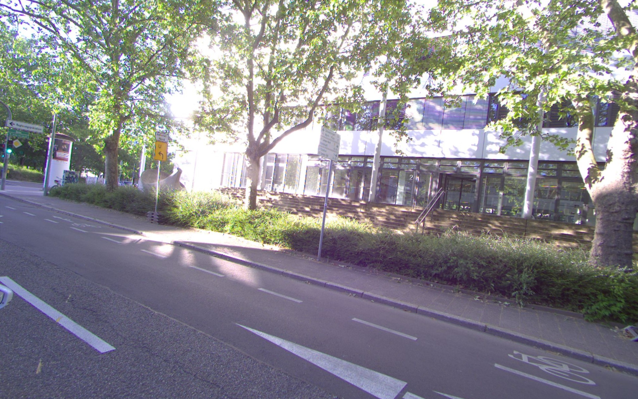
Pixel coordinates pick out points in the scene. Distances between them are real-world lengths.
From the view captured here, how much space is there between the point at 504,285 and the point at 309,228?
548 cm

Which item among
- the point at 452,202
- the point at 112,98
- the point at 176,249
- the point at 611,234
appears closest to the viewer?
the point at 611,234

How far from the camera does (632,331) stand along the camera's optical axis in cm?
574

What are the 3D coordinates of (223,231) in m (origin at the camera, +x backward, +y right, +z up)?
(-11.75, -3.47, -0.81)

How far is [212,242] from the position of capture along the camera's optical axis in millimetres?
10209

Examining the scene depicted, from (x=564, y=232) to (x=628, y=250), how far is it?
24.5 feet

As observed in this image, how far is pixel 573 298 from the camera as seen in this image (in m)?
6.52

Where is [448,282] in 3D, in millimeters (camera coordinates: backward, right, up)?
(-7795, 3037, -1695)

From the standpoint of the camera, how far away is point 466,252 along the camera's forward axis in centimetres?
764

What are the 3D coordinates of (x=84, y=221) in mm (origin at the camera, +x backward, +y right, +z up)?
(-12453, -8973, -474)

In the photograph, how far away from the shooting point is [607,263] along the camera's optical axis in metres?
6.66

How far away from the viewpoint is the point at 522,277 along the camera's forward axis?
22.6 ft

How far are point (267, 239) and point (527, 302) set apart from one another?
7.16m

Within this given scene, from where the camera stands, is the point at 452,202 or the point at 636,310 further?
the point at 452,202

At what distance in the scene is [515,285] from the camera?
6.91 metres

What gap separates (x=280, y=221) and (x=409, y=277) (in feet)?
16.2

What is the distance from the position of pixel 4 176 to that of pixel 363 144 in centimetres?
3920

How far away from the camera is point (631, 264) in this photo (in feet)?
21.5

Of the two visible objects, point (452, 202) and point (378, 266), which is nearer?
point (378, 266)

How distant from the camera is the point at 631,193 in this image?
655 cm

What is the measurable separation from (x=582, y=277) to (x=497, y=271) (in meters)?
1.46

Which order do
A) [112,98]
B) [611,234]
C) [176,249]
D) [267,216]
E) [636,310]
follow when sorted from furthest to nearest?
[112,98] > [267,216] > [176,249] > [611,234] > [636,310]

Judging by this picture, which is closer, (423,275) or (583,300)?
(583,300)
